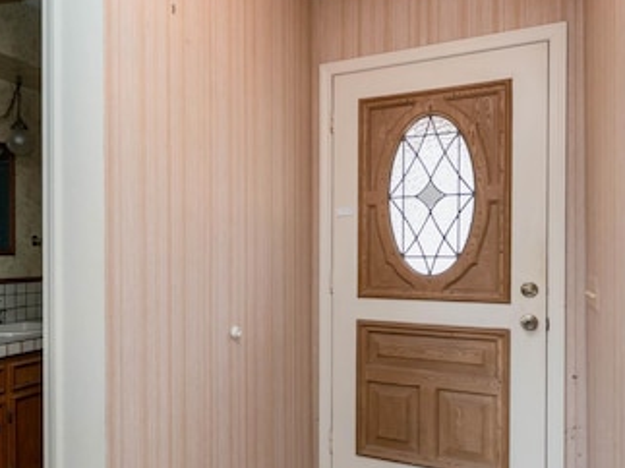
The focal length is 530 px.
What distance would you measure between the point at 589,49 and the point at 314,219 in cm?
144

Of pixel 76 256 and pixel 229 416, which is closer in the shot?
pixel 76 256

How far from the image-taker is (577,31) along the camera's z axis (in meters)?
2.67

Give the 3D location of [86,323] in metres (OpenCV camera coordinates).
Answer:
(-0.66, 0.26, 1.43)

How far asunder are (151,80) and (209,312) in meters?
0.87

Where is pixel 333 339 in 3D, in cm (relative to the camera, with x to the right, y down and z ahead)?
(9, 58, 299)

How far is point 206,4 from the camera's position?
76.9 inches

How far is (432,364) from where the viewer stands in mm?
2854

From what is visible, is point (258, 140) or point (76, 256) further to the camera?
point (258, 140)

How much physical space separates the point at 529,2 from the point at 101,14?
2.11 meters

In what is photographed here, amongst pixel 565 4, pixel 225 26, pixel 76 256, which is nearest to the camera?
pixel 76 256

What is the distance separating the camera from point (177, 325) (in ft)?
5.75

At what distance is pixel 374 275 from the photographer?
116 inches

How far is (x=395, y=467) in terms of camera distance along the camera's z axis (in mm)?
2890

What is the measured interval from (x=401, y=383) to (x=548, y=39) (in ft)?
5.93

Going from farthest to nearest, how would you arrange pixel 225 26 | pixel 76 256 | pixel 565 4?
1. pixel 565 4
2. pixel 225 26
3. pixel 76 256

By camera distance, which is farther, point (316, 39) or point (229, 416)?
point (316, 39)

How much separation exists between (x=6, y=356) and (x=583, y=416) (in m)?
2.70

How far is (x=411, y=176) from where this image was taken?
2899 mm

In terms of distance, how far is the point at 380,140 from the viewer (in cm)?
294

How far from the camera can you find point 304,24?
116 inches

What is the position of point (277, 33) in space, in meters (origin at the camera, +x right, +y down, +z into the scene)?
(-0.19, -0.99, 2.61)

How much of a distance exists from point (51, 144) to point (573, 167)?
7.47ft
